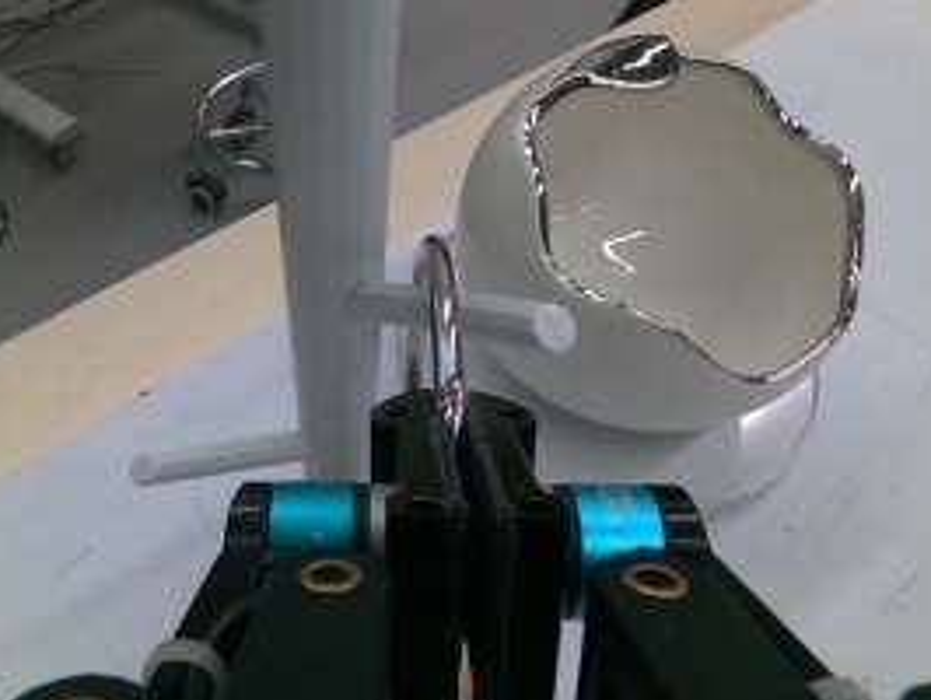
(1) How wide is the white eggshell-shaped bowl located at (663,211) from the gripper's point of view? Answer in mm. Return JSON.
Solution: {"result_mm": 122}
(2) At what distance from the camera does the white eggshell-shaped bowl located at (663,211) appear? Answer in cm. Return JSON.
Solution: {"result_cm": 29.1}
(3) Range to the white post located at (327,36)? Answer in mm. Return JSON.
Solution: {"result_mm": 107}
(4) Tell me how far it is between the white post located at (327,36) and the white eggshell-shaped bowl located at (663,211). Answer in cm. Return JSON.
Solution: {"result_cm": 22.0}
